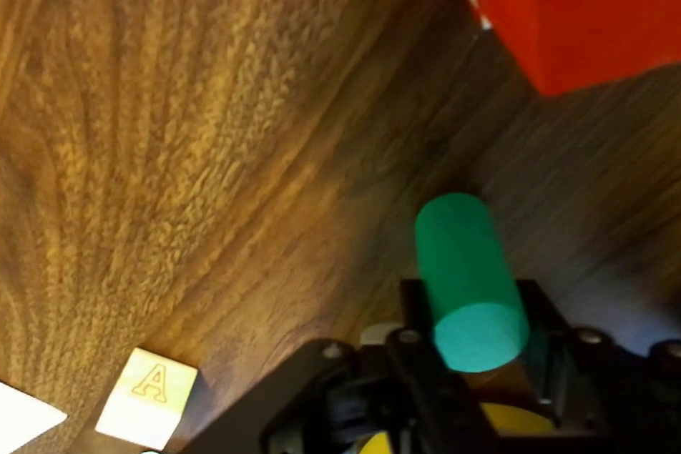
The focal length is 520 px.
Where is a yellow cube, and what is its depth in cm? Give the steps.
Position in the image: (146, 400)
Endpoints: (131, 442), (162, 357)
Apparent size = √((162 − 131)² + (442 − 357)²) = 90 px
Physical size ≈ 3.9 cm
Depth = focal length × physical size / apparent size = 520 × 3.9 / 90 = 22.5 cm
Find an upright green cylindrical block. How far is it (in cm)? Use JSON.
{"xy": [458, 247], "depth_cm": 16.0}
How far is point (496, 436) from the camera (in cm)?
8.8
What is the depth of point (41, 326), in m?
0.236
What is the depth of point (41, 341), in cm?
24.2
